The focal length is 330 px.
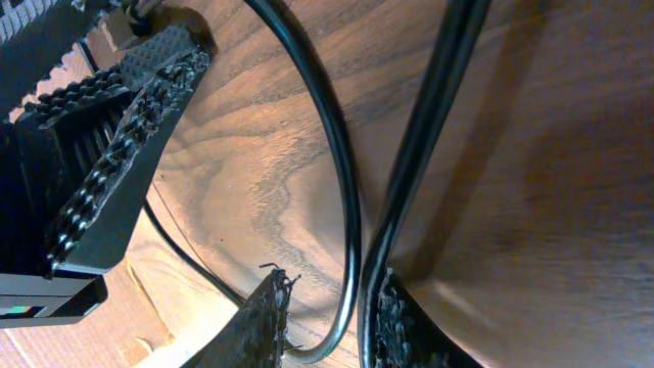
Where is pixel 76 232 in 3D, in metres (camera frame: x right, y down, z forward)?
(-0.071, 0.014, 0.095)

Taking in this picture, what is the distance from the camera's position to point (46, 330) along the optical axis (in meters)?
0.52

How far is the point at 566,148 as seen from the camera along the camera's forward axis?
0.167 ft

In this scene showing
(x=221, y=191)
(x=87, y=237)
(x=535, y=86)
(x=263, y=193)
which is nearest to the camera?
(x=535, y=86)

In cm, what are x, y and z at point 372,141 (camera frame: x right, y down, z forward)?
(1.1, -1.0, 7.9)

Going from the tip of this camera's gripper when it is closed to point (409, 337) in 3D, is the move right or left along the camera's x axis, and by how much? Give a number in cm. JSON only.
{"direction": "right", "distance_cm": 1.7}

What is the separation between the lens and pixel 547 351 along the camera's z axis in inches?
2.68

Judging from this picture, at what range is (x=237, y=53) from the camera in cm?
10.1

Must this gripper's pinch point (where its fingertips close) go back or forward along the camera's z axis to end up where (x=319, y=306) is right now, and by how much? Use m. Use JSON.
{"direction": "forward", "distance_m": 0.040}

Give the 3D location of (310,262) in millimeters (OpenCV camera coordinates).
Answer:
(-5, 30, 125)

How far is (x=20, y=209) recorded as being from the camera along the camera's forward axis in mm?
96

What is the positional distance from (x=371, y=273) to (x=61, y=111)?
0.12 meters

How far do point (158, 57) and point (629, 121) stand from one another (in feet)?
0.38

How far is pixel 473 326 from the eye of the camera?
0.262 feet

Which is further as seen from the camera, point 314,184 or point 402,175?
point 314,184

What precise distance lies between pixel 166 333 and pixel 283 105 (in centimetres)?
67.4

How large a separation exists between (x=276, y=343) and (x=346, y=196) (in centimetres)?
4.3

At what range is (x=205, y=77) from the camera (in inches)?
4.77

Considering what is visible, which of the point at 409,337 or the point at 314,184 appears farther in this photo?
the point at 314,184

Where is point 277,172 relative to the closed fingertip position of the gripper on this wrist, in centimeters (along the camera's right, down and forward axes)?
(-1.6, -3.8, 2.0)

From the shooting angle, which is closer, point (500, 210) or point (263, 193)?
point (500, 210)

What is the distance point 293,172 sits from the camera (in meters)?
0.11

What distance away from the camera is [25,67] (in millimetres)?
66

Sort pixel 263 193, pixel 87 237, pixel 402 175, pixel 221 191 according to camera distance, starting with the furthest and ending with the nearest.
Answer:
1. pixel 221 191
2. pixel 263 193
3. pixel 87 237
4. pixel 402 175

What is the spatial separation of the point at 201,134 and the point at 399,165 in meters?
0.10

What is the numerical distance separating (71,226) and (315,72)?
0.273ft

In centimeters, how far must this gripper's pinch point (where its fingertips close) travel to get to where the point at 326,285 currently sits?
2.8
